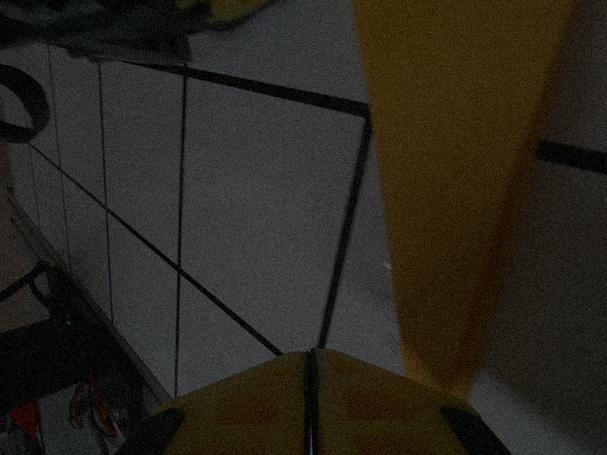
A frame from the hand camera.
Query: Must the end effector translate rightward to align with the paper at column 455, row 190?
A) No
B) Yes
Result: B)
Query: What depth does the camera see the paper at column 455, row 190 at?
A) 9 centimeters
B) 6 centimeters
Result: A)
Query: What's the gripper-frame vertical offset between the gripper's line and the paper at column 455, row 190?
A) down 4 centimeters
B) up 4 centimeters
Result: B)
